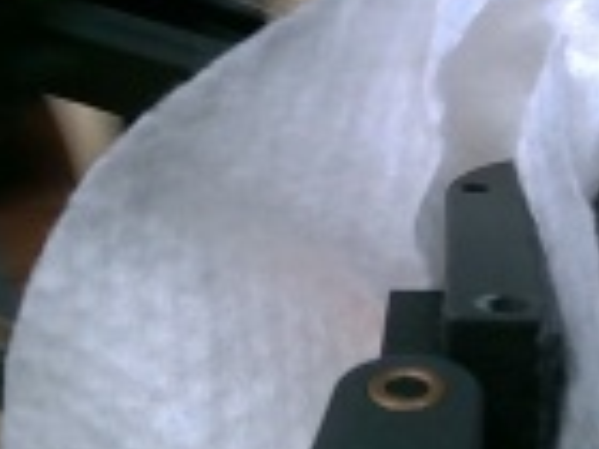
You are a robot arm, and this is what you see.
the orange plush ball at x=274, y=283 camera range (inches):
not in this picture
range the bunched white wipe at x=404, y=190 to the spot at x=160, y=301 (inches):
1.4
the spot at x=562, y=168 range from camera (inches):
3.7
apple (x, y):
not in frame
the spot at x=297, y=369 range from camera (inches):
4.8
